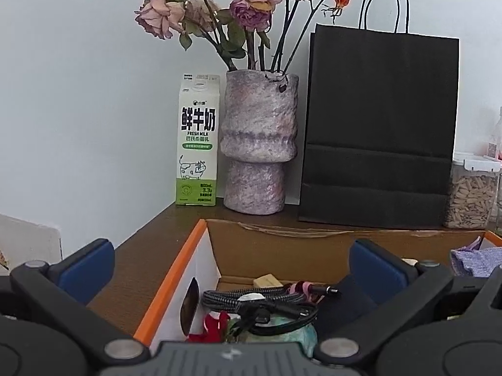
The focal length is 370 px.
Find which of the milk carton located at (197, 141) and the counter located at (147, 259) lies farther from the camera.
The milk carton
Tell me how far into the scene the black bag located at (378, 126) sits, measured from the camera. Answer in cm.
56.3 cm
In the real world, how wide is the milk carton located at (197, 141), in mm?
70 mm
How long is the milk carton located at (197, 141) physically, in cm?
23.2 cm
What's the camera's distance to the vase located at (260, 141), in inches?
23.3 in
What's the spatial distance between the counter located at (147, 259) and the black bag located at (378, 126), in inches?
15.9 in
